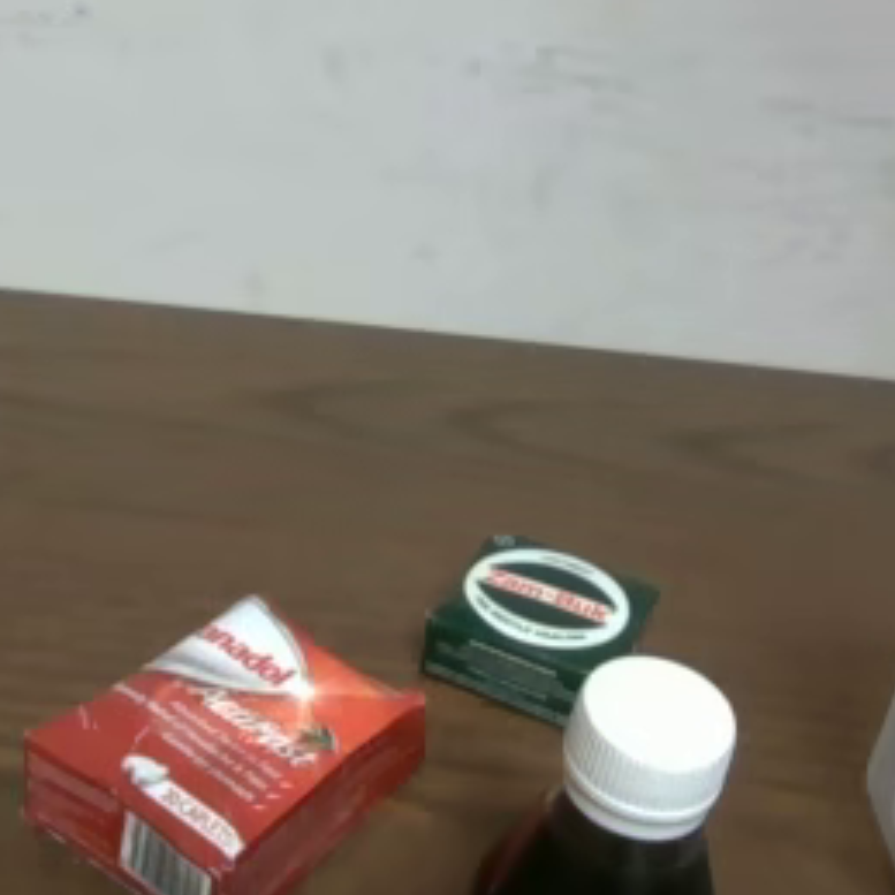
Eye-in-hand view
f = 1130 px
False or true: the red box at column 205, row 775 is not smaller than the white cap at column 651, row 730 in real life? true
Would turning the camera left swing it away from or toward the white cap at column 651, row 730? away from
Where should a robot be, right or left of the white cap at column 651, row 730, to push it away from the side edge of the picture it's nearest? right
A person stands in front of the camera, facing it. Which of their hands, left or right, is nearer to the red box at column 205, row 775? right
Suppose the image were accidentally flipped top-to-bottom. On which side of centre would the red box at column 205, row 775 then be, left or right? left
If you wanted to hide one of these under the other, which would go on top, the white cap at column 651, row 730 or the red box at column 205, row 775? the red box
